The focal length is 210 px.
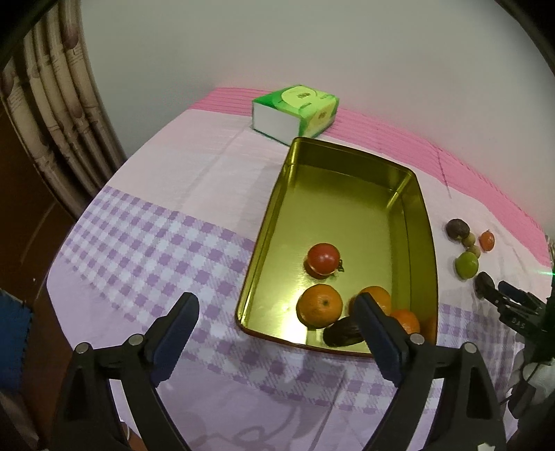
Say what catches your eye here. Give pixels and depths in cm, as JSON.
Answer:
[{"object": "dark brown fruit", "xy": [343, 333], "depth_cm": 15.4}, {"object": "gold-lined toffee tin", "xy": [347, 194], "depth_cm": 27.3}, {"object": "red tomato", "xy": [324, 258], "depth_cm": 19.4}]

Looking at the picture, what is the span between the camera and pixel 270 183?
10.85 inches

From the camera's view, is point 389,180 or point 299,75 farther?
point 299,75

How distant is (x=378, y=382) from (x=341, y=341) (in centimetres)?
6.9

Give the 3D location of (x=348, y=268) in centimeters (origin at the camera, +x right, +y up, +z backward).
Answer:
(7.6, -4.5, -21.6)

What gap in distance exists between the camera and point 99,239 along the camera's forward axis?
0.215 meters

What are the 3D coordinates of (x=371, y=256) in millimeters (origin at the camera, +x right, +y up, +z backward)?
(107, -35, -225)

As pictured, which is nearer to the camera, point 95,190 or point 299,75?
point 299,75

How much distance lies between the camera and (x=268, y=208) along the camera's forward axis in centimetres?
19.3

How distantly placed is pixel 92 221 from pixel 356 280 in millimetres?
363

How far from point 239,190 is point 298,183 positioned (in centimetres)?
7.6

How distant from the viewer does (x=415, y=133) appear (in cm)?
40.0

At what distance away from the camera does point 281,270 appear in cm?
21.1

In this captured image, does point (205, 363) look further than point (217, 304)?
No

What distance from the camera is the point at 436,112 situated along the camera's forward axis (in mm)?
335

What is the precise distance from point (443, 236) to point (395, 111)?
0.308 m

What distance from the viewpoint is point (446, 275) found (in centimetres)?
21.6

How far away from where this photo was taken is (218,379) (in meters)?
0.149
